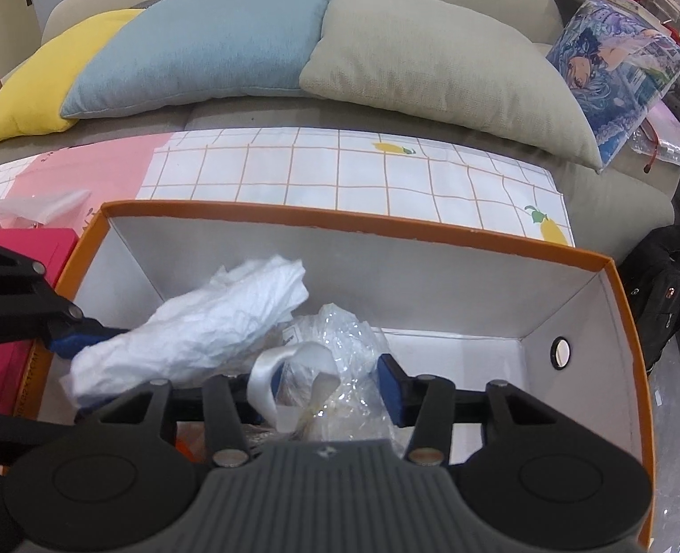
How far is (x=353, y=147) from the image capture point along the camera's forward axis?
1.142ft

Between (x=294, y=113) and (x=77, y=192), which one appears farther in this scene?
(x=294, y=113)

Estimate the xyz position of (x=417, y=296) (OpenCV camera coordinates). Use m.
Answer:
(0.046, 0.012, 0.196)

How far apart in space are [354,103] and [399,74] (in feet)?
0.267

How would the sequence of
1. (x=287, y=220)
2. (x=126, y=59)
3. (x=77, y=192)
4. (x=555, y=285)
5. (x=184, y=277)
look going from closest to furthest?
(x=287, y=220), (x=555, y=285), (x=184, y=277), (x=77, y=192), (x=126, y=59)

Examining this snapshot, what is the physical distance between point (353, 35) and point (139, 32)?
1.199 ft

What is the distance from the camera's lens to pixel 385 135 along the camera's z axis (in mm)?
376

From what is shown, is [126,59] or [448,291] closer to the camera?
[448,291]

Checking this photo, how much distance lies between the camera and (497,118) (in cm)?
35.7

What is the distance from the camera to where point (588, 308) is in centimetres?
16.5

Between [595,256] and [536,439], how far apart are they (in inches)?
5.70

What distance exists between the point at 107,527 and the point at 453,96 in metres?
0.442

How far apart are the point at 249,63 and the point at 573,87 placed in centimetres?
57.6

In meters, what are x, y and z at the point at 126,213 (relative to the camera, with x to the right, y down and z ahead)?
(-0.110, -0.033, 0.146)

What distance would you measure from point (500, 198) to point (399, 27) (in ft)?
0.885

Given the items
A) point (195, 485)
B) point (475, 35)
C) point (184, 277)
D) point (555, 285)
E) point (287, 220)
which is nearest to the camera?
point (195, 485)

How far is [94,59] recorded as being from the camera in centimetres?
35.6

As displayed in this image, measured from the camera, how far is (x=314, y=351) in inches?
5.35

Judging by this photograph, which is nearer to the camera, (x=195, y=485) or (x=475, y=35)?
(x=195, y=485)

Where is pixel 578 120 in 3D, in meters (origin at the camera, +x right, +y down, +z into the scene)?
(0.346, -0.227, 0.353)

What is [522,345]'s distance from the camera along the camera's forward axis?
0.235 m

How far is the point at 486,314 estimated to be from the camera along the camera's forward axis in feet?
0.690

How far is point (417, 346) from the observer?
233mm
